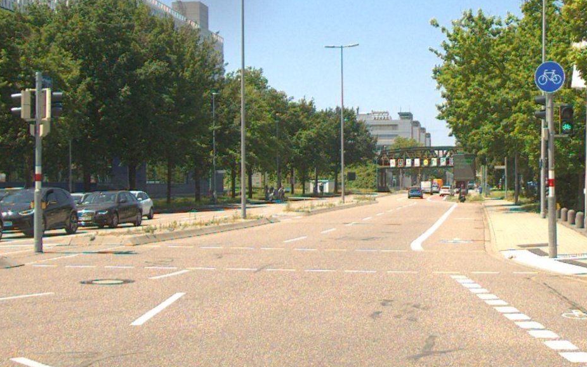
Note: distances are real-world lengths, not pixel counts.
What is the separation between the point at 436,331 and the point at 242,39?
3049cm

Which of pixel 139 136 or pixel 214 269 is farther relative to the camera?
pixel 139 136

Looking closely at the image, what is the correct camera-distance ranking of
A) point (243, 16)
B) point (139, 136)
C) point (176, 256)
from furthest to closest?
point (139, 136), point (243, 16), point (176, 256)

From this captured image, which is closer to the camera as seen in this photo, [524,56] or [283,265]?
[283,265]

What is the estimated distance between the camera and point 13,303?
1310 cm

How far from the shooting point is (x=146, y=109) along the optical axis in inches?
2993

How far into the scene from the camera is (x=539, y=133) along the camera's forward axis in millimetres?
43202

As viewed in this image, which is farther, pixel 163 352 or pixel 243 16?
pixel 243 16

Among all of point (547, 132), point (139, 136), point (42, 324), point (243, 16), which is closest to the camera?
point (42, 324)

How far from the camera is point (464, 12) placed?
52262mm

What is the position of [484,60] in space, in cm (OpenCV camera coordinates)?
(979, -605, 5191)

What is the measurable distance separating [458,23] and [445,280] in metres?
40.7

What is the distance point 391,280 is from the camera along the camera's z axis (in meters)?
15.8

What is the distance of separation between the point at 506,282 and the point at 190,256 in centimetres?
786

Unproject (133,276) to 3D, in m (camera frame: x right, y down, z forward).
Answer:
(-2.51, 1.40, 16.59)

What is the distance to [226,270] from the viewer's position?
1775cm

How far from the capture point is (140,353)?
914 cm

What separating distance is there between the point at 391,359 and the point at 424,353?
35 cm

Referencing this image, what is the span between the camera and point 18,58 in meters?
58.7

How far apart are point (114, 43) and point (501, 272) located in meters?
65.5

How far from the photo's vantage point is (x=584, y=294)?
13672 mm

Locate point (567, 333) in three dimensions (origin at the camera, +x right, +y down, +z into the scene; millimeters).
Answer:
(2697, 1414, 9950)

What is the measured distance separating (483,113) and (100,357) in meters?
49.4
